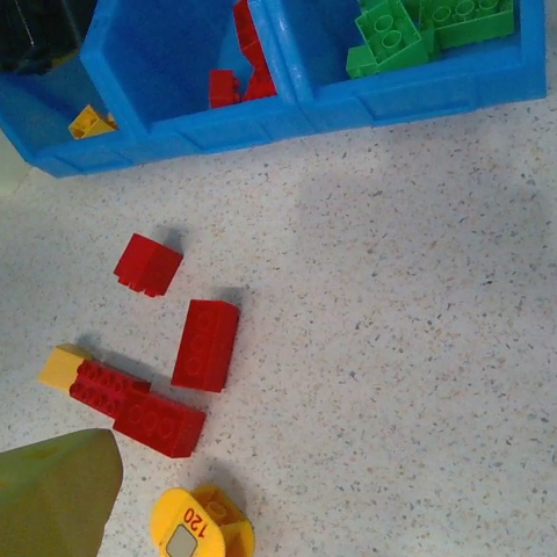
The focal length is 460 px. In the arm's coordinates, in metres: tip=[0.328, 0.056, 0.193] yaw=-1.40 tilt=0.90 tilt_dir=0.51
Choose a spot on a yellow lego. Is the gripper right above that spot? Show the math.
Yellow lego: at (58, 374)
Where the gripper would land: (473, 455)
Error right in the image ≈ -0.321 m
Error up in the image ≈ 0.064 m
Image right, in the arm's axes = (cos(yaw), sin(yaw)) = (cos(-1.40), sin(-1.40)) = (0.170, -0.985)
Image up, in the arm's axes = (-sin(yaw), cos(yaw)) = (0.985, 0.170)
Move = error right * image right + error up * image up = -0.321 * (0.170, -0.985) + 0.064 * (0.985, 0.170) = (0.008, 0.327) m
Goal = tip + move = (0.328, 0.056) + (0.008, 0.327) = (0.336, 0.383) m
Length of the move = sqrt(0.008^2 + 0.327^2) = 0.327 m
Lined up (within 0.02 m)? 0.327 >= 0.02, so no
